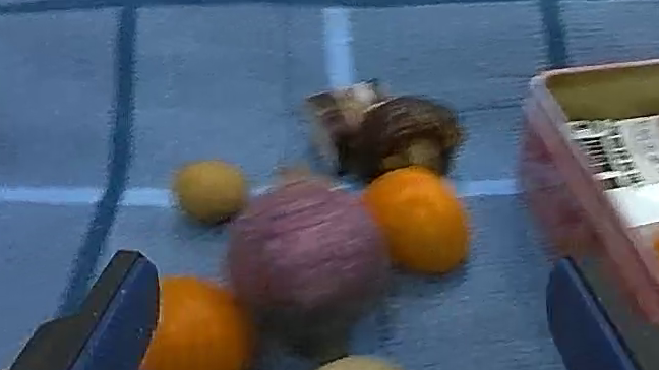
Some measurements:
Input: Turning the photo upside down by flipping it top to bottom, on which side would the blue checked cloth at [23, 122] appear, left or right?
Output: left
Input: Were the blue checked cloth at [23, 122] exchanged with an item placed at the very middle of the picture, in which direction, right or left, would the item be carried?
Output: left
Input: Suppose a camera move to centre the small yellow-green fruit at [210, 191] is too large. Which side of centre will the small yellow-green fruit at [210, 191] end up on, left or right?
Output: right
